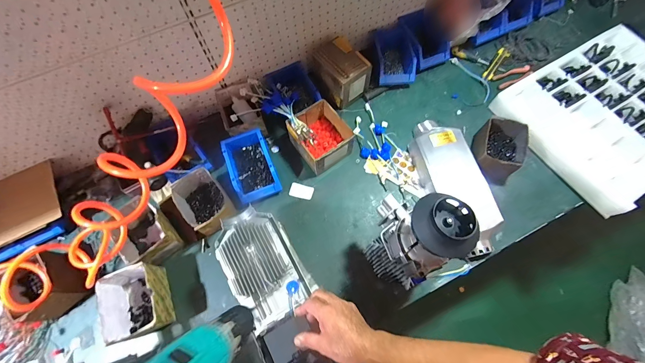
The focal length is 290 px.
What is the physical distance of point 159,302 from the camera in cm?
64.8

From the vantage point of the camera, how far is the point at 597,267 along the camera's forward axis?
1.337 m

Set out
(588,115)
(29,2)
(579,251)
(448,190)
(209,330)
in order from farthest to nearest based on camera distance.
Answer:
(579,251) → (588,115) → (448,190) → (29,2) → (209,330)

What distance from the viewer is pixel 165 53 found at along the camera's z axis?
2.194ft

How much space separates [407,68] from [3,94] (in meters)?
0.996

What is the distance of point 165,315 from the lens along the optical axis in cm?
65.1

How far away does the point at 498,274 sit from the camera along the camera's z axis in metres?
1.381

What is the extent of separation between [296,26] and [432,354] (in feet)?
2.623

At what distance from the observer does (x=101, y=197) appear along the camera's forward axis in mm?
789

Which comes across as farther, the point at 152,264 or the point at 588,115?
the point at 588,115

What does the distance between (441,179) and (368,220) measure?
0.719ft

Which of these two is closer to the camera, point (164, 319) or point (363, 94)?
point (164, 319)

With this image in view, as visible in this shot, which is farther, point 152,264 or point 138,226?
point 138,226

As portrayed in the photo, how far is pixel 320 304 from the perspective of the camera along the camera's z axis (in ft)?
1.577

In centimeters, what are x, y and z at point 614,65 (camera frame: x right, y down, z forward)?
(89.3, -35.4, 87.5)

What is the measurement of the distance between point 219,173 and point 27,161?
1.555 feet

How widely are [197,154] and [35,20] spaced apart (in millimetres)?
388

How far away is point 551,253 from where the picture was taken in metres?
1.356

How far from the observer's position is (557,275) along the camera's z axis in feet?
4.352

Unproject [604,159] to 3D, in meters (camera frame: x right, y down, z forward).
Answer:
(0.806, -0.063, 0.817)

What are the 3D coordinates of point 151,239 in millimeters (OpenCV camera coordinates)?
(-465, 159, 775)

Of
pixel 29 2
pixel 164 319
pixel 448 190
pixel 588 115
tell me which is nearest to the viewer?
pixel 29 2

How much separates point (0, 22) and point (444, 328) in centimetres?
175.7
